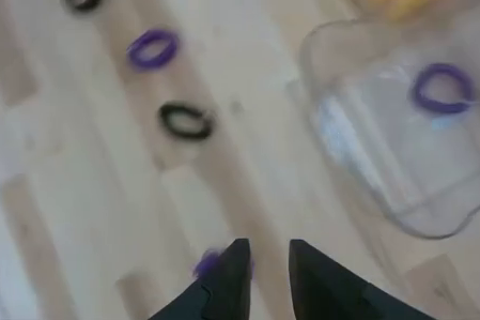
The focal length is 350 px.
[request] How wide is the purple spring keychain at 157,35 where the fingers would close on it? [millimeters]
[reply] Something like 54 millimeters.
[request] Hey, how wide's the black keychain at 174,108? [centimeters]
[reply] I'd put it at 3.4 centimeters.
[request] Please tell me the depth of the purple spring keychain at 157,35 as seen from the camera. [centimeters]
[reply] It's 37.1 centimeters away.
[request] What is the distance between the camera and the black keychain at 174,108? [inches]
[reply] 14.3 inches or so.
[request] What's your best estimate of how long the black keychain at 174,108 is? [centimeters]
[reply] About 6.0 centimeters.
